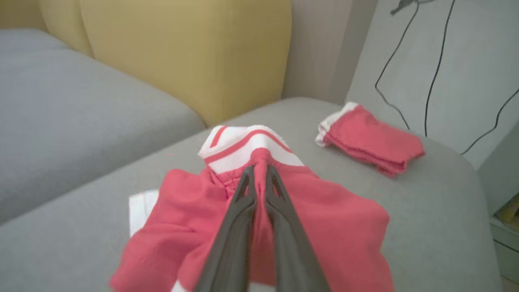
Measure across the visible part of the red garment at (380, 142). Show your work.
True span ~ 15.7 cm
Edges: (325, 118), (415, 158)
Span in the image = sqrt((415 - 325)**2 + (158 - 118)**2) = 98 px
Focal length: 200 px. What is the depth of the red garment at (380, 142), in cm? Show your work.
Distance from the camera = focal length * true span / span in the image = 200 * 15.7 / 98 = 32.0 cm
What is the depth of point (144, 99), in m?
0.58
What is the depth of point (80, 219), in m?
0.22
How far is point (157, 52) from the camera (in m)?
0.65
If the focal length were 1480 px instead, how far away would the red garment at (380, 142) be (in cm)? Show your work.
Distance from the camera = focal length * true span / span in the image = 1480 * 15.7 / 98 = 237.1 cm
